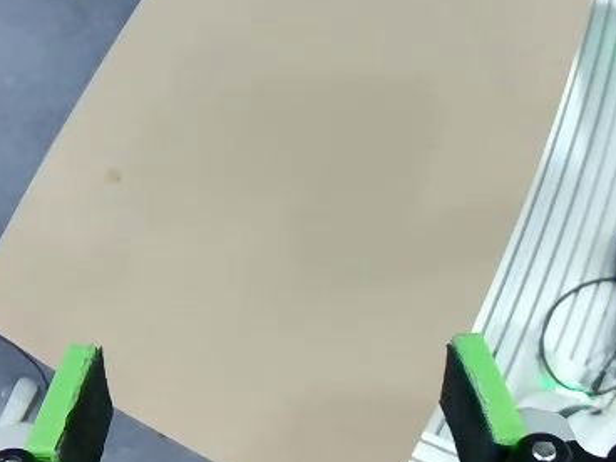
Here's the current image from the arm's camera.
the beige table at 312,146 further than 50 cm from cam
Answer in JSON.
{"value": true}
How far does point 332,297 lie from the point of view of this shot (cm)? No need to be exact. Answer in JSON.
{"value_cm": 74}
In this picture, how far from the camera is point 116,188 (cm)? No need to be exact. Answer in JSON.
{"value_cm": 76}
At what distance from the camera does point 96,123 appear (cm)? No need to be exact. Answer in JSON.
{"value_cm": 77}
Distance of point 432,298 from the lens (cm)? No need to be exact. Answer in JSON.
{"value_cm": 74}
